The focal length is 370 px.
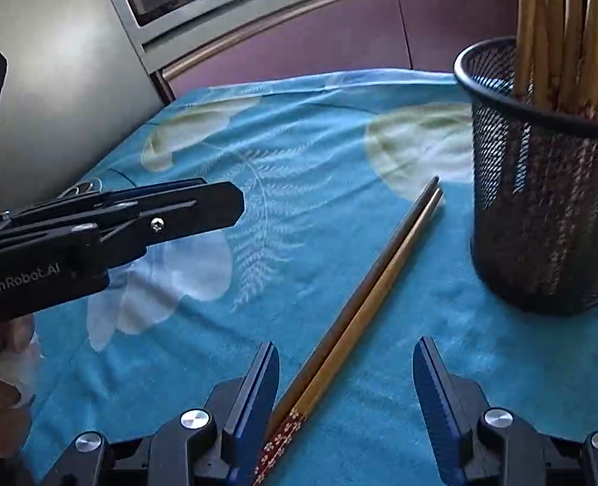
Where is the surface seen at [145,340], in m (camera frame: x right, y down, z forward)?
(-0.096, 0.058, 0.208)

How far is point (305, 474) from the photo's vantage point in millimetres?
128

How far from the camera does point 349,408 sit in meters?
0.14

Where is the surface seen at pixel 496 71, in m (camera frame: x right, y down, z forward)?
(0.083, -0.076, 0.131)

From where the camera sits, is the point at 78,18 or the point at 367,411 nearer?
the point at 367,411

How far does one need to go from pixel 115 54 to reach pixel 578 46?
0.59 metres

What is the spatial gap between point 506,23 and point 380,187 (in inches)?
71.65

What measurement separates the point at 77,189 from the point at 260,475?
16.39 inches

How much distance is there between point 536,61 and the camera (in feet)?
0.40

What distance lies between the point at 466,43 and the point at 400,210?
55.62 inches

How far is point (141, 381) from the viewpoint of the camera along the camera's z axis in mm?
188

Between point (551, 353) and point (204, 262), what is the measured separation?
206 mm

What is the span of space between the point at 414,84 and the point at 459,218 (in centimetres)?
17.1

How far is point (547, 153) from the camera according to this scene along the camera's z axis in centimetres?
9.0

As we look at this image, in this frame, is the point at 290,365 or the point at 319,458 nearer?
the point at 319,458

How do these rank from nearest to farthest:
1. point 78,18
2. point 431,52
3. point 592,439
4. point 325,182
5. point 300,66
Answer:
1. point 592,439
2. point 325,182
3. point 78,18
4. point 300,66
5. point 431,52

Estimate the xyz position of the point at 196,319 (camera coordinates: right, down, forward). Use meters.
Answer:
(-0.060, 0.044, 0.206)

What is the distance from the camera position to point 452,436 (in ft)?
0.23

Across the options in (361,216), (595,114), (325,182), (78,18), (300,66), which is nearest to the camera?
(595,114)

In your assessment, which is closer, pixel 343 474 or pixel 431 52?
pixel 343 474

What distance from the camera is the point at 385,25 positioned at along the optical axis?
0.92 meters

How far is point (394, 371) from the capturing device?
146 millimetres

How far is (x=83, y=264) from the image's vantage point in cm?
9.2
